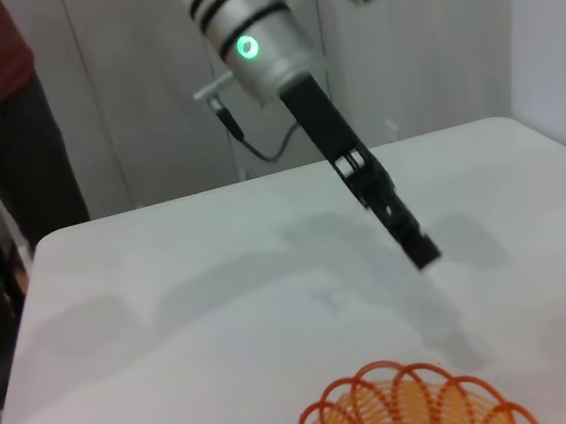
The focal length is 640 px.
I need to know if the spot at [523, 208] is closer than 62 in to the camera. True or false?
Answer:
True.
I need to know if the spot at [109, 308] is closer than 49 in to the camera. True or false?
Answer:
True.
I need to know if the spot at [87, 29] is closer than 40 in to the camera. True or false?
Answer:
False.
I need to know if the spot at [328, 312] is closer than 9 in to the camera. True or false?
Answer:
False.
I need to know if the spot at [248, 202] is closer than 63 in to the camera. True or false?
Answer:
True.
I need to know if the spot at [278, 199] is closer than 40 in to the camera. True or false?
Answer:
True.
